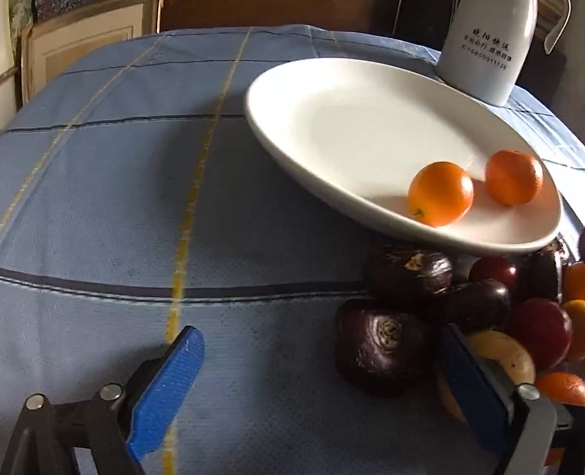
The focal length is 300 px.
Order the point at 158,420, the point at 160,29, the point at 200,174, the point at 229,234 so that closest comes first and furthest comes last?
the point at 158,420, the point at 229,234, the point at 200,174, the point at 160,29

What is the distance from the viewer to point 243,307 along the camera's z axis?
132 millimetres

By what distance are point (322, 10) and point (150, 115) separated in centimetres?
100.9

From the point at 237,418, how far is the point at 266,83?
0.216 metres

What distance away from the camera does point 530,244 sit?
0.397 ft

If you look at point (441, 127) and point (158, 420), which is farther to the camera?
point (441, 127)

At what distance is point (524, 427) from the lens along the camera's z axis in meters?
0.046

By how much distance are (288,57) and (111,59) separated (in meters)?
0.280

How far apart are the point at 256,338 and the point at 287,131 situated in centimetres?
14.5

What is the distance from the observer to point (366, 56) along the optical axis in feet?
1.375

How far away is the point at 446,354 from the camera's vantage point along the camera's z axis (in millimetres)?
96

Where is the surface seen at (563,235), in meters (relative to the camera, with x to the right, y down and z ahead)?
(0.242, -0.005, 0.192)

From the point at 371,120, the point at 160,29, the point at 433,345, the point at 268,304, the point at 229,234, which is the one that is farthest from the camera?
the point at 160,29

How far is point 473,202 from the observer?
18.8 centimetres

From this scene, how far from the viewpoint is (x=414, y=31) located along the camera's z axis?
0.897m

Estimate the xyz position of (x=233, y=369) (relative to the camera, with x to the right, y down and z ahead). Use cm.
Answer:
(-2.5, 5.3, 11.3)

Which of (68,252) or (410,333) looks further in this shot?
(68,252)

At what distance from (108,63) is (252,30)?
0.258 metres

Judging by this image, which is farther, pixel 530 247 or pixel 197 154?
pixel 197 154

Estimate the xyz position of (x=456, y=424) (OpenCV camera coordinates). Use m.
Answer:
(0.070, 0.082, 0.099)

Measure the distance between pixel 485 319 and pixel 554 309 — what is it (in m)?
0.044

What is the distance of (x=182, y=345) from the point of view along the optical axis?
98 mm

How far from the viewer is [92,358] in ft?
0.349
